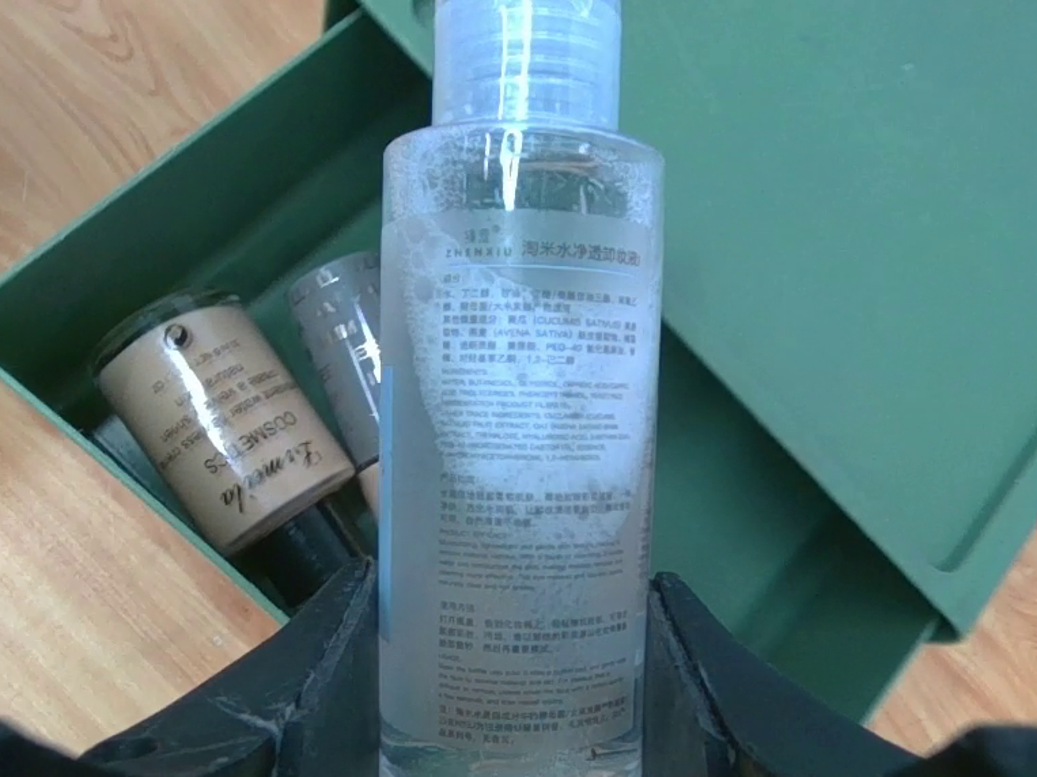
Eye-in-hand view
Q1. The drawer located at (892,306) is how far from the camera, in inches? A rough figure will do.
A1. roughly 8 in

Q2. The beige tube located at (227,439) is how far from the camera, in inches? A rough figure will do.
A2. roughly 7 in

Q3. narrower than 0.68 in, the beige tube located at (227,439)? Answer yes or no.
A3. no

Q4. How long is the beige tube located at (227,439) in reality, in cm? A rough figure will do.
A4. roughly 5 cm

